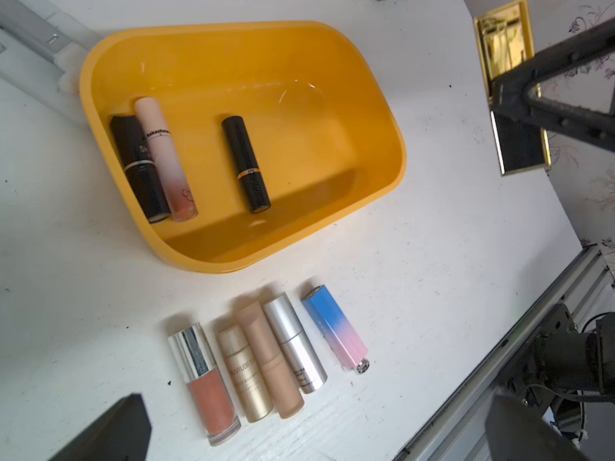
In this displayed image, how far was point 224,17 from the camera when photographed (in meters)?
0.345

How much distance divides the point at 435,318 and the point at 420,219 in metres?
0.110

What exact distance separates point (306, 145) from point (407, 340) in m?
0.215

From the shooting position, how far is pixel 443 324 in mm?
376

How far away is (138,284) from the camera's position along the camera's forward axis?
24.9cm

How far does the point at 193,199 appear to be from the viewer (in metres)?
0.263

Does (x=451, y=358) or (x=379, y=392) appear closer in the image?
(x=379, y=392)

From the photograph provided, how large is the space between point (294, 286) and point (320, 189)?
0.096m

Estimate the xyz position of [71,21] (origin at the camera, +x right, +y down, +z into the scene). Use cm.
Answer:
(-17.7, -14.8, 26.4)

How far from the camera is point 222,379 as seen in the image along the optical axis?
242mm

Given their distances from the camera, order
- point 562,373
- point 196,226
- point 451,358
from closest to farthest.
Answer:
point 196,226
point 451,358
point 562,373

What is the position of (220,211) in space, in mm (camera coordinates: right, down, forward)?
(-71, -15, 287)

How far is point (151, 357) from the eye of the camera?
0.242 metres

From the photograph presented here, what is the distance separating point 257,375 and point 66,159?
0.648 feet

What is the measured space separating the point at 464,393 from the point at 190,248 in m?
0.320

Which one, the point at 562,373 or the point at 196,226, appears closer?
the point at 196,226

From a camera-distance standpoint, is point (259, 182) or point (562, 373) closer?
point (259, 182)

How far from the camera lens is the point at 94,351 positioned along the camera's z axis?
22.8cm

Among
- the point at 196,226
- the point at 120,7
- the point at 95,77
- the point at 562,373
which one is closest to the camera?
the point at 95,77

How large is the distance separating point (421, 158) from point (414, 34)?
0.671ft

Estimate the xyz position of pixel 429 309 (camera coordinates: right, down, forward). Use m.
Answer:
(0.137, 0.083, 0.371)

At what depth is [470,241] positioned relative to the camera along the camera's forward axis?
43.7 cm

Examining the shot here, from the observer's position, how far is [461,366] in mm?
372
